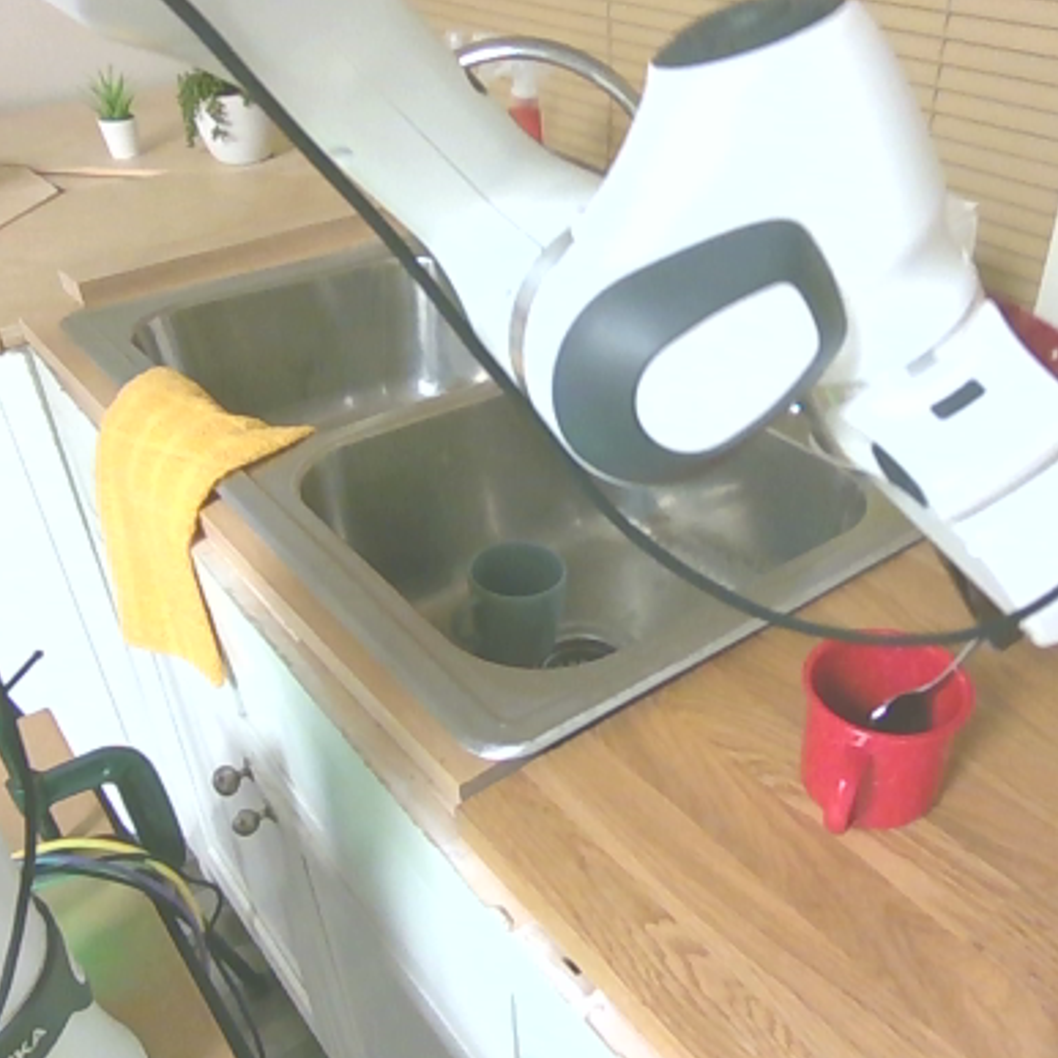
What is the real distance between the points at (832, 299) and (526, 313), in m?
0.109
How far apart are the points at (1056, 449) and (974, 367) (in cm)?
4.4
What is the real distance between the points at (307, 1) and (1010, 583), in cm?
31.8
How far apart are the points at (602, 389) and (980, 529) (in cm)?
15.5
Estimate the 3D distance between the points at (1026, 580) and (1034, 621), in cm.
2.1
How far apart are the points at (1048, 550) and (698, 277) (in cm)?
17.2
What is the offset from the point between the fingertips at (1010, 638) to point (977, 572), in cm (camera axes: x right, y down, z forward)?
-5.8, -3.5, -11.6
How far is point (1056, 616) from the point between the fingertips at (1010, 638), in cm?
15.4
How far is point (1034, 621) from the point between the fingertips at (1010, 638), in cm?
15.7
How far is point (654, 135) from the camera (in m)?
0.361
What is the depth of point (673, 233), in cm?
35.7
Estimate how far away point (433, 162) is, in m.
0.418
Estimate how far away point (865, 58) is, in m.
0.351
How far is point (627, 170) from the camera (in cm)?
36.8
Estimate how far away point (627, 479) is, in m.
0.390
